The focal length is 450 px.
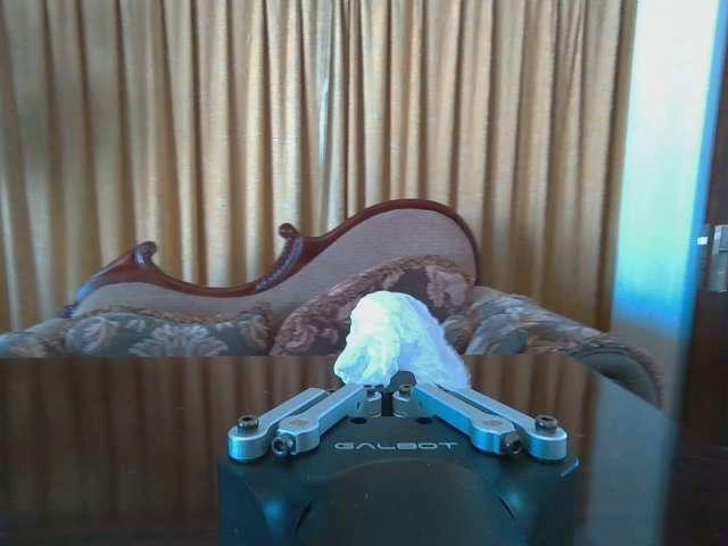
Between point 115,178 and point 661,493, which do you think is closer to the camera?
point 661,493

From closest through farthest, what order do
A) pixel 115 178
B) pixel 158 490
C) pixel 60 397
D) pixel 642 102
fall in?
pixel 158 490 < pixel 60 397 < pixel 642 102 < pixel 115 178

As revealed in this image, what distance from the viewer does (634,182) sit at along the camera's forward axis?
1.984 m

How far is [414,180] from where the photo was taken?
7.856ft

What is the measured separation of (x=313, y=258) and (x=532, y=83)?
5.195 feet

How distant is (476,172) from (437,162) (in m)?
0.216

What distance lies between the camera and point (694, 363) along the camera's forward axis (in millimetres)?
1632

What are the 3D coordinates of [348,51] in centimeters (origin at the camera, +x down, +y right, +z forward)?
(-114.2, -5.3, 225.6)

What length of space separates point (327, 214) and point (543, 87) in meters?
1.347

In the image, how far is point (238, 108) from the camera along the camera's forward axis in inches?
88.12

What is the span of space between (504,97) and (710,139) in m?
1.041

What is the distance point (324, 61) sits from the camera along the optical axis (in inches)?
87.75

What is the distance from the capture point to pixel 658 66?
1.838 meters

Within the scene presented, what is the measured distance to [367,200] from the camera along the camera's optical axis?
7.831 ft

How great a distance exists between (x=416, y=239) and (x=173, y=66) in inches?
59.13

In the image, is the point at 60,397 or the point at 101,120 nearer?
the point at 60,397

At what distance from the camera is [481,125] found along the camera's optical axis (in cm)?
236.2

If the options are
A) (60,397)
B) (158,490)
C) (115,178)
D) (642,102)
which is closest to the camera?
(158,490)

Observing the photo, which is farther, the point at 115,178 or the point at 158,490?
the point at 115,178

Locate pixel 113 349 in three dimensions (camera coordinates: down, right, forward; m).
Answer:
(0.248, -0.821, 1.476)

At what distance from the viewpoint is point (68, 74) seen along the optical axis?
7.017ft

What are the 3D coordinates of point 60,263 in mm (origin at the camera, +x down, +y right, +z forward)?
(-64, -1545, 2285)

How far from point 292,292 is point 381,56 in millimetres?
1352
